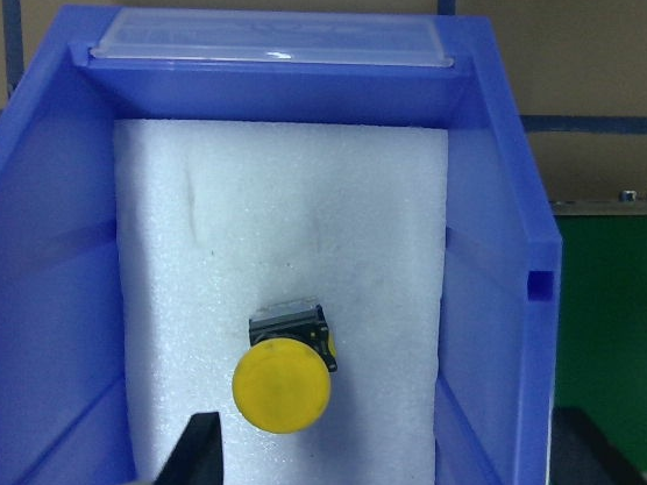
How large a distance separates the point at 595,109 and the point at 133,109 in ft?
0.829

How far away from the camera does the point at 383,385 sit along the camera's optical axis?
292mm

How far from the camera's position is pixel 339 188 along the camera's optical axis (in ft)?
0.911

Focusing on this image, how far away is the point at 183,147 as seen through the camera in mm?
276

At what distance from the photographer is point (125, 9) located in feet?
0.818

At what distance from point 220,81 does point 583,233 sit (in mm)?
178

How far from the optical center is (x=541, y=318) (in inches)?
6.94

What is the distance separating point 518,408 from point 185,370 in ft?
0.580

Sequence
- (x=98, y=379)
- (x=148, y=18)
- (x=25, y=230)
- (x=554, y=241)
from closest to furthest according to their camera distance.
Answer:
(x=554, y=241)
(x=25, y=230)
(x=148, y=18)
(x=98, y=379)

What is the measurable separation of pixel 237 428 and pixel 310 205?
127 mm

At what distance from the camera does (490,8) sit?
295 mm

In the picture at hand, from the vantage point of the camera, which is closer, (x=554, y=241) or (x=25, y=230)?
(x=554, y=241)

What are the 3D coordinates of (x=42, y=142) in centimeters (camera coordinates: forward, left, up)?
(21.5, 11.1, 3.9)

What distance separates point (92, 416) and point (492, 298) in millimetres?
192

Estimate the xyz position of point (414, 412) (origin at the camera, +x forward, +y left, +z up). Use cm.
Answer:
(29.5, -5.0, -9.3)

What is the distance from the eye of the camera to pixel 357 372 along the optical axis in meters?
0.292

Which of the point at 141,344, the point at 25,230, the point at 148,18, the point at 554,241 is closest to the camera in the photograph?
the point at 554,241

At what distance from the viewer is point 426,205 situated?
27.8 cm

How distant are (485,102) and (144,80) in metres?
0.150

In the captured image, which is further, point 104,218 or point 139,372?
point 139,372

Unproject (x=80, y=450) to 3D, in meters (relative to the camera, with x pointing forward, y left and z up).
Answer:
(0.248, 0.109, -0.094)

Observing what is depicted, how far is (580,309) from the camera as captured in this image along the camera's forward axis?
0.247 meters
